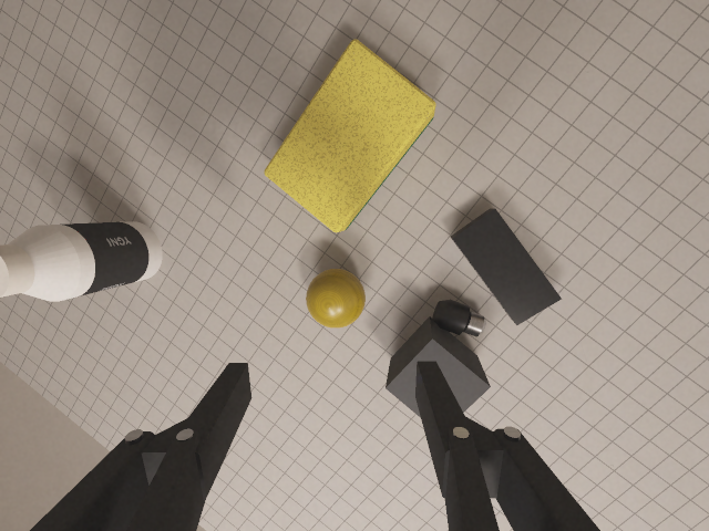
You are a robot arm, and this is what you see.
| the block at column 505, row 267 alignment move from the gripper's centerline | Right 109 mm and up 24 mm |
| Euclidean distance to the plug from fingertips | 118 mm |
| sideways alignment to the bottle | Left 168 mm |
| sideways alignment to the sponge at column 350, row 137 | Right 7 mm |
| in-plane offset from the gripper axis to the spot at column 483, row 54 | Right 94 mm and up 158 mm |
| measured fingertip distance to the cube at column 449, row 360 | 96 mm |
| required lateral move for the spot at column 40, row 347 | Left |
